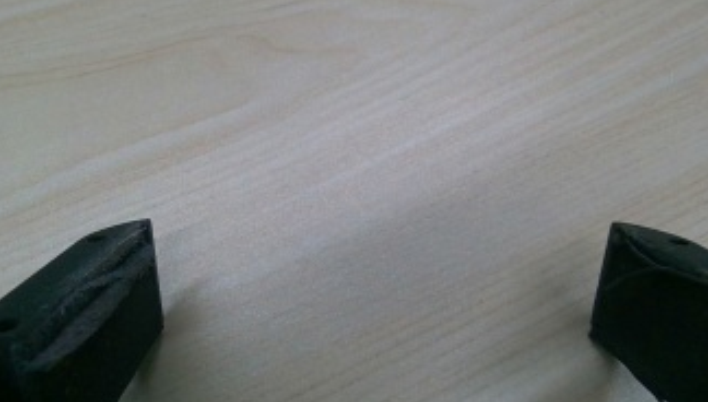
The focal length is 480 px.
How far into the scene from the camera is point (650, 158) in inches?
4.80

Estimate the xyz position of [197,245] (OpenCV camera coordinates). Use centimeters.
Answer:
(-3.6, 1.0, 10.7)

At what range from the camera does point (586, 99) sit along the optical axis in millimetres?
130

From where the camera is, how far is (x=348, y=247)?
10.8cm

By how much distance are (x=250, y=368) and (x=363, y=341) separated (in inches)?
0.94

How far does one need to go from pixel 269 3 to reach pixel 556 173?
9.6 cm

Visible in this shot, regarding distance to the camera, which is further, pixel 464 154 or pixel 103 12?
pixel 103 12

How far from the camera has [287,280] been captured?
0.104m

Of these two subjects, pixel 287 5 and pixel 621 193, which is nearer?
pixel 621 193

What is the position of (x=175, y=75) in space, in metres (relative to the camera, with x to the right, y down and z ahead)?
(-0.049, -0.035, 0.131)

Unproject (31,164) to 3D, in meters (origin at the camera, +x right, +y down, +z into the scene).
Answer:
(-0.081, -0.009, 0.115)

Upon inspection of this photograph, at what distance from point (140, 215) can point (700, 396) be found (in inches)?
4.35

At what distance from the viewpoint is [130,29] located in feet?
0.456

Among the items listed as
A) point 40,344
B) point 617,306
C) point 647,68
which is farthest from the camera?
point 647,68

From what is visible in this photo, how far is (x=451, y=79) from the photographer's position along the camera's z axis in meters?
0.132

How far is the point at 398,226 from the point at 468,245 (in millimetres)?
16

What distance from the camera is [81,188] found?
113mm

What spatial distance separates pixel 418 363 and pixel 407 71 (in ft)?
0.257

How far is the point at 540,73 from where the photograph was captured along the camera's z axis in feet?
0.441

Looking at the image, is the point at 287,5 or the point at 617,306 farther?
the point at 287,5

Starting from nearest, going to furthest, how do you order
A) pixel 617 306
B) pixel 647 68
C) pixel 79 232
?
pixel 617 306 < pixel 79 232 < pixel 647 68

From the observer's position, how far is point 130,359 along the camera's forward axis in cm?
7.6

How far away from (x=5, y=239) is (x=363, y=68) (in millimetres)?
99
